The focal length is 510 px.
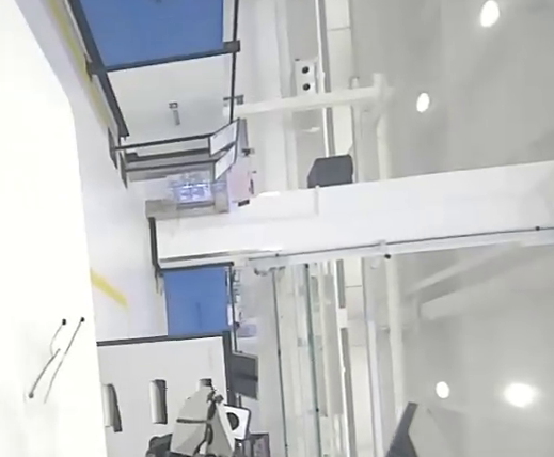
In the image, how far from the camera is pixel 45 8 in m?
2.515

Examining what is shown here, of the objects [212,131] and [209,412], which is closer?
[209,412]

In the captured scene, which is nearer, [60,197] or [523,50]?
[60,197]

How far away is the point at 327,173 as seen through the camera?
5.146m

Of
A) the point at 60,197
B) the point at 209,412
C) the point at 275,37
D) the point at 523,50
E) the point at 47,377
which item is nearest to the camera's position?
the point at 209,412

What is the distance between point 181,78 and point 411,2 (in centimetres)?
321.4

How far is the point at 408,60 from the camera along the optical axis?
5.858 metres

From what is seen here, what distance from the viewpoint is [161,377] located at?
1.213 meters

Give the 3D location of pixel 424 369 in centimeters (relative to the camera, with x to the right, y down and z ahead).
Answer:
(148.3, 143.0, 509.5)

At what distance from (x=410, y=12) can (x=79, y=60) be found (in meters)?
3.866

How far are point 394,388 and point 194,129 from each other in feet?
10.716

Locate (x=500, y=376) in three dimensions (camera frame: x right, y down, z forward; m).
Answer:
(1.824, 1.242, 4.300)

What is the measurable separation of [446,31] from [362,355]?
118.23 inches

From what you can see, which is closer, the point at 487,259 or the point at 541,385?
the point at 541,385

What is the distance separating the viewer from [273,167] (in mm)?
5789

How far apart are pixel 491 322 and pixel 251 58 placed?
3.753 metres

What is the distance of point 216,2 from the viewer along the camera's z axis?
3.071 m

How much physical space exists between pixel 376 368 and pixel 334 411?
63.6 cm

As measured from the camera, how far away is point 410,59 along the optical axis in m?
5.829

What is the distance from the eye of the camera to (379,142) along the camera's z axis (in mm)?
5975

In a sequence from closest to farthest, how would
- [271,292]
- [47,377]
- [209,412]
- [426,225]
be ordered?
[209,412] → [47,377] → [426,225] → [271,292]

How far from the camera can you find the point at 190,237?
4128mm

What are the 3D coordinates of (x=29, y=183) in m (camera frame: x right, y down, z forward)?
(-0.267, -0.055, 0.516)
